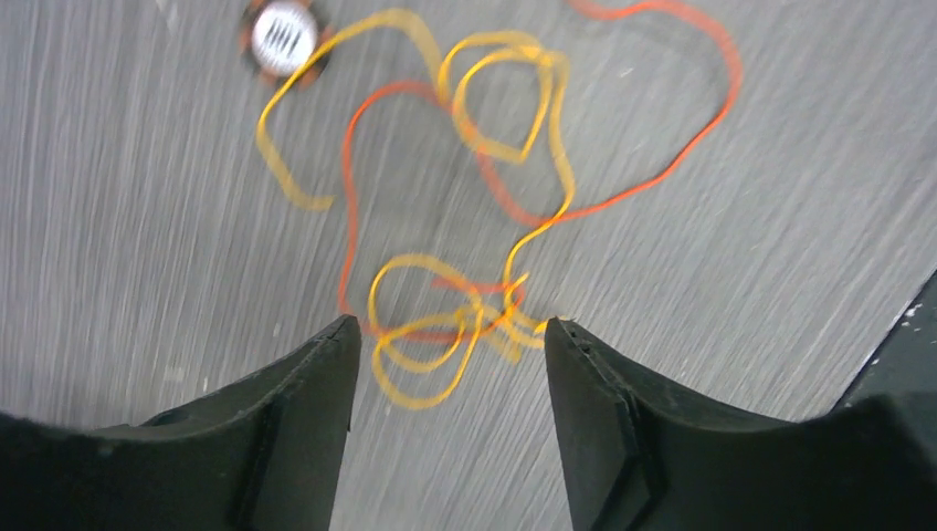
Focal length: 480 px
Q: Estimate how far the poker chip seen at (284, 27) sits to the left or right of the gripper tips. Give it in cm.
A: 7.6 centimetres left
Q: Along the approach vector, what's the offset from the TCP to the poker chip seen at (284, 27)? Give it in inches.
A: 5.1 inches
